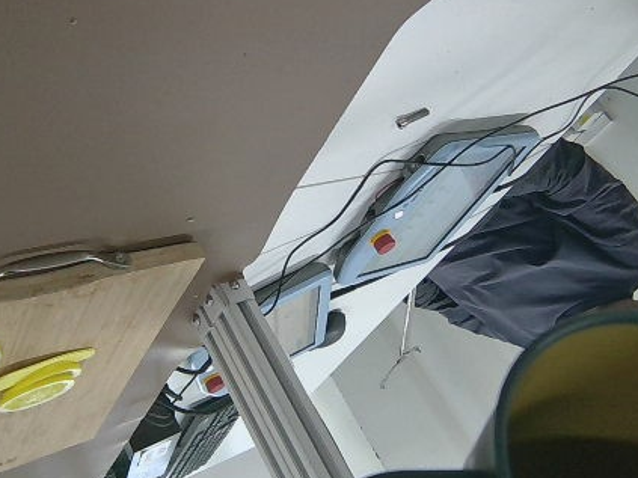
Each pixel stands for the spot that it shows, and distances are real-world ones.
How far off is point <267, 433> from point <515, 142>? Tell me briefly. -> Straight line: 56.0 cm.
Say the depth of point <629, 246>. Tell me briefly. -> Point <629, 246> sits about 150.7 cm away.
Please tell me the depth of point <267, 433> as seen from the camera. Tell me briefly. -> Approximately 56.9 cm.
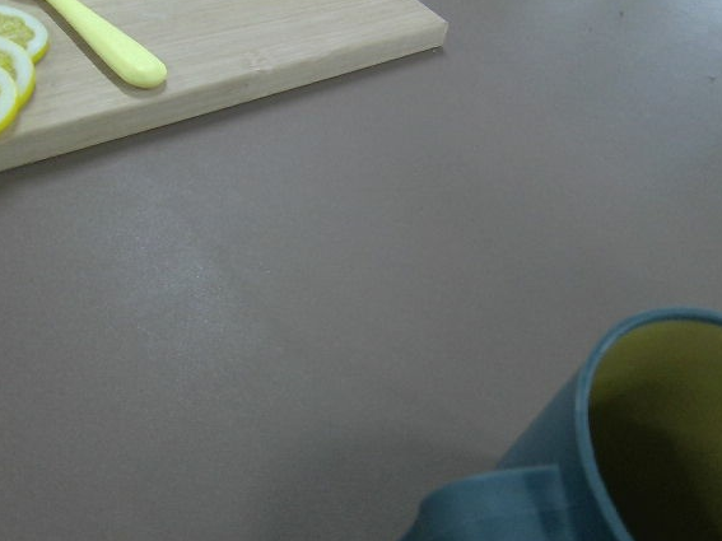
How far off is point <262, 194> from point <656, 469>? Tell me briefly. -> Straight line: 19.3 cm.
Say the depth of point <656, 469>. Tell me briefly. -> Point <656, 469> sits about 17.5 cm away.
Please tell me the depth of point <45, 233> as seen from the camera. Tell me briefly. -> Approximately 23.9 cm.
